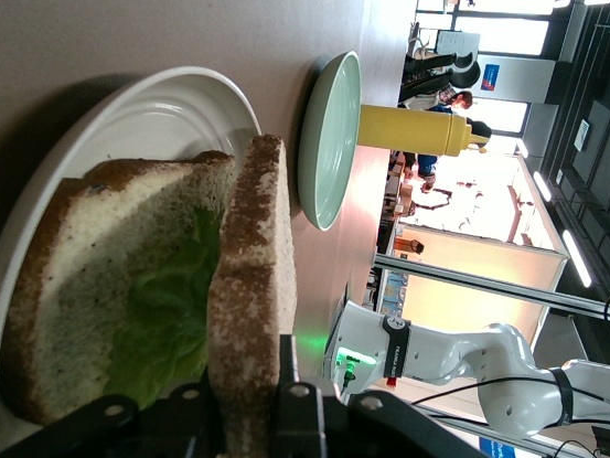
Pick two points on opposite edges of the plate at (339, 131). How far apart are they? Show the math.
True span ≈ 17.3 cm
Edges: (316, 227), (340, 55)
Apparent span = √((340 − 316)² + (227 − 55)²) = 174 px
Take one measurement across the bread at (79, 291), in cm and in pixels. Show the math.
True span ≈ 10.1 cm
Edges: (7, 402), (165, 161)
Apparent span = √((165 − 7)² + (402 − 161)²) = 288 px
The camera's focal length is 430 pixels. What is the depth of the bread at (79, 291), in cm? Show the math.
Depth = focal length × true span ÷ apparent span = 430 × 10.1 ÷ 288 = 15.1 cm
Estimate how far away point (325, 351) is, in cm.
85.4
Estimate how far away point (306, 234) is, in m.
0.52
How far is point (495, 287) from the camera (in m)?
1.41
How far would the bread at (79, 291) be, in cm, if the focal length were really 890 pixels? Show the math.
Depth = focal length × true span ÷ apparent span = 890 × 10.1 ÷ 288 = 31.2 cm
